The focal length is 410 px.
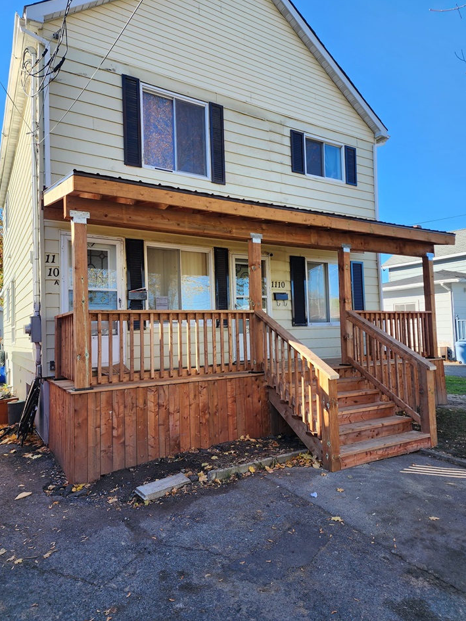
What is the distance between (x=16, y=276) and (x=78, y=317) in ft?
19.7

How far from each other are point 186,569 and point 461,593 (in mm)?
1864

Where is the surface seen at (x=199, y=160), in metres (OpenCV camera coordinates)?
(-0.63, -2.85, 7.73)

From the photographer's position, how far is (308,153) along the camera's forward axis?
9350 mm

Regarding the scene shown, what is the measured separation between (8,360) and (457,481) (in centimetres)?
1162

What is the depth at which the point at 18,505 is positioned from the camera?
425cm

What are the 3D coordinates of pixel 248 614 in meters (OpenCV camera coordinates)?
(0.10, 1.87, 2.50)

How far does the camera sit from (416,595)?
8.65 feet

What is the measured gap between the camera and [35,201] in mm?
6294

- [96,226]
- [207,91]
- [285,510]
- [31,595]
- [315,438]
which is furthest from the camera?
[207,91]

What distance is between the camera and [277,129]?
8.74 m

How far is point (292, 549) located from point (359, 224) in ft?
17.8

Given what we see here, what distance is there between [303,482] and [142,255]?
4365 mm

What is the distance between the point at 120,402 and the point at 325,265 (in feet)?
20.3

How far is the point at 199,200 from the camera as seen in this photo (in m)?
5.41

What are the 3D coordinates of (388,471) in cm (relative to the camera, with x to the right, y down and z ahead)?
(185, 191, 483)

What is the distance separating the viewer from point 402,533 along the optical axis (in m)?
3.43

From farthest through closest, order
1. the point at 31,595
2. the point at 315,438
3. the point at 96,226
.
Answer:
the point at 96,226
the point at 315,438
the point at 31,595

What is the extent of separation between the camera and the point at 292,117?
356 inches

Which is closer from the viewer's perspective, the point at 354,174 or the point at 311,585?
the point at 311,585

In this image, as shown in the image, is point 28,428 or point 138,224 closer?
point 138,224

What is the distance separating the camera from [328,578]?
112 inches

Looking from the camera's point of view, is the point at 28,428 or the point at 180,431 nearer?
the point at 180,431
